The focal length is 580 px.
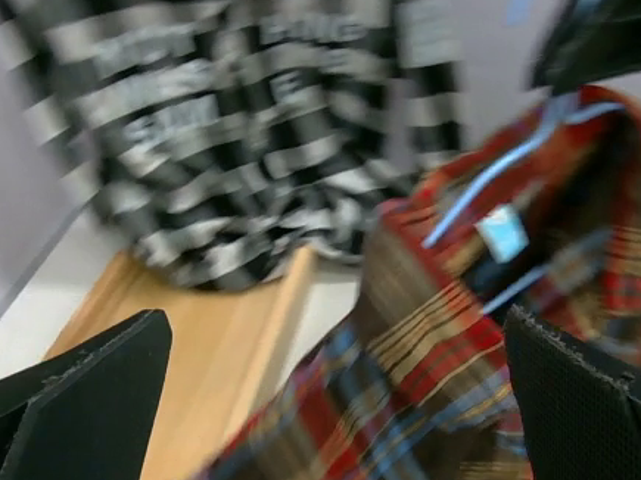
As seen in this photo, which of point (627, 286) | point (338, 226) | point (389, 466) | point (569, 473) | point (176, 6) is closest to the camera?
point (569, 473)

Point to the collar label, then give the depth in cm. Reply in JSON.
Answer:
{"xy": [503, 234], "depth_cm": 29.7}

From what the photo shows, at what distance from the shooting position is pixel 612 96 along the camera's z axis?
0.28 m

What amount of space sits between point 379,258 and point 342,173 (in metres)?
0.50

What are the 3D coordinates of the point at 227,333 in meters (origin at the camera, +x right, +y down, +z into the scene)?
(-0.105, 0.106, 0.653)

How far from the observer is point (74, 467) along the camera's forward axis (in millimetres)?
98

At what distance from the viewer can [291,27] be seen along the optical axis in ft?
2.10

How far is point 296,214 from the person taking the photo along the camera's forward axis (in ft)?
2.33

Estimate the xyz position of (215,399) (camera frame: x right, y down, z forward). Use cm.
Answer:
(-10.8, 16.5, 59.3)

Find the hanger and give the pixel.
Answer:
(494, 168)

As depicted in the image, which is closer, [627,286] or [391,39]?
[627,286]

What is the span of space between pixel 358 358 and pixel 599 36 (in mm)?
166

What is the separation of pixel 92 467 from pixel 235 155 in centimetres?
65.0

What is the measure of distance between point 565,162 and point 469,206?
62mm

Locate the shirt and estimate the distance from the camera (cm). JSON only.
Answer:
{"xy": [436, 382], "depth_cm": 25.1}

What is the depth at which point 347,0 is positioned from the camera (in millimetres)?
616

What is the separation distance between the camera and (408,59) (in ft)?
2.14

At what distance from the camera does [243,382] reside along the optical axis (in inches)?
21.79

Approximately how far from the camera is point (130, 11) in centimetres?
58.5

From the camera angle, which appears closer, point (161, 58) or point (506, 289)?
point (506, 289)
